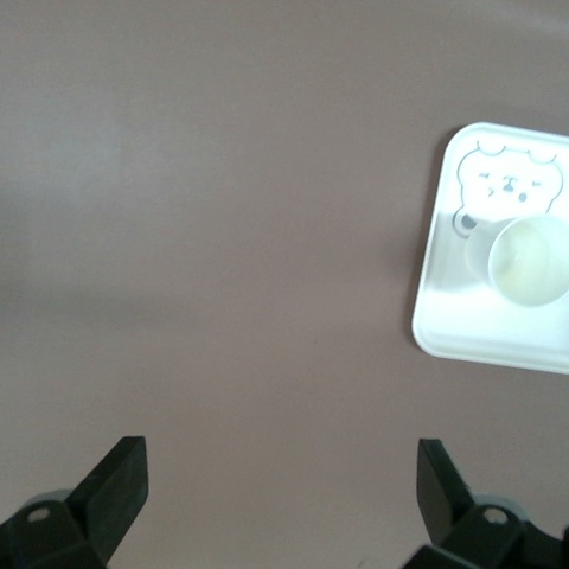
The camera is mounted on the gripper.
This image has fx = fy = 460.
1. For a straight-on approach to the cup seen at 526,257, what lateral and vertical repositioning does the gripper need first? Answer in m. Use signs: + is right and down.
(0.218, -0.068)
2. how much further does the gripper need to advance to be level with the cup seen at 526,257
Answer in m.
0.284
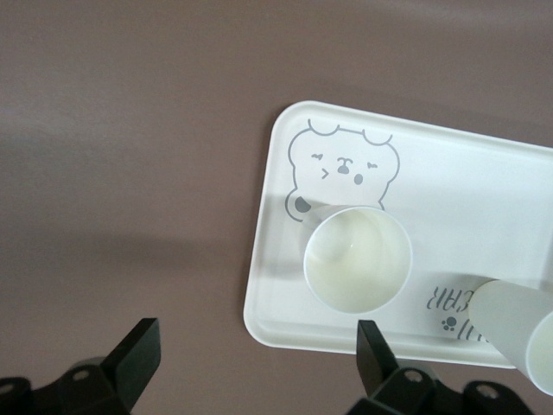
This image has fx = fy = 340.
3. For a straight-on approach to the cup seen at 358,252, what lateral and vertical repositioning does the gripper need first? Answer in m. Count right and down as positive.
(0.082, -0.012)
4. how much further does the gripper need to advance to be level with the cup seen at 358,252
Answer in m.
0.142
